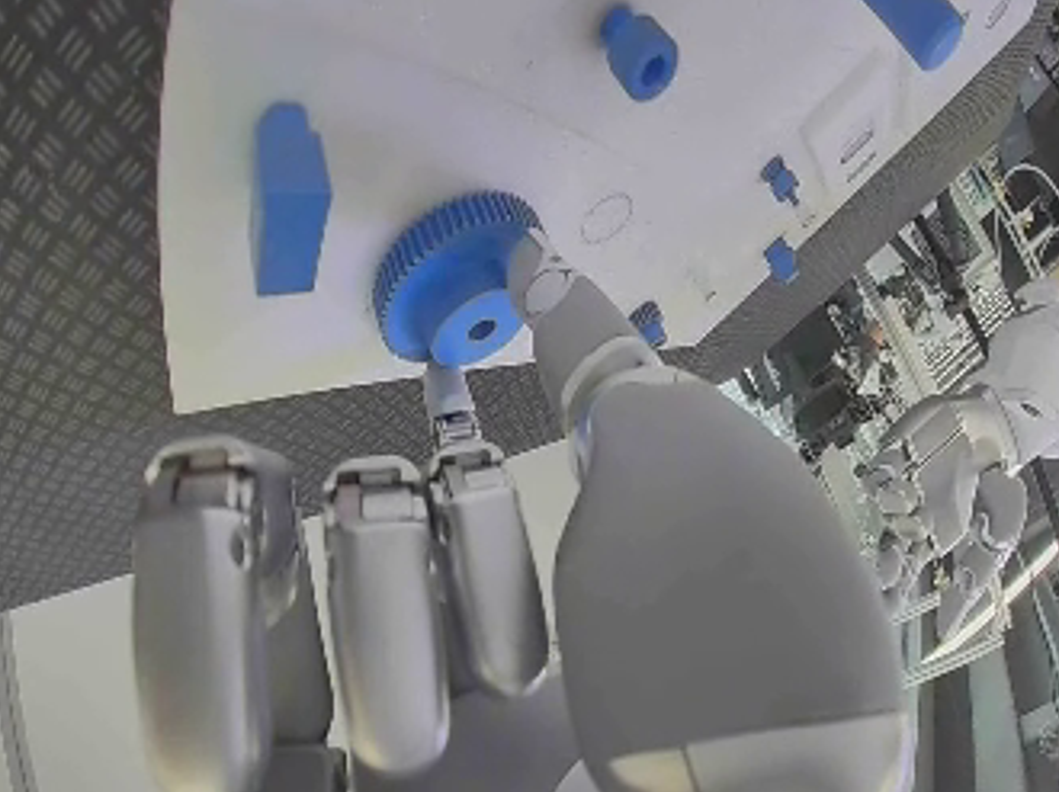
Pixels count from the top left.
Tell me the distance between the short blue peg and the small blue block.
(A) 0.07 meters
(B) 0.04 meters
A
What's your best estimate of how long the small blue block is?
(A) 0.03 meters
(B) 0.06 meters
A
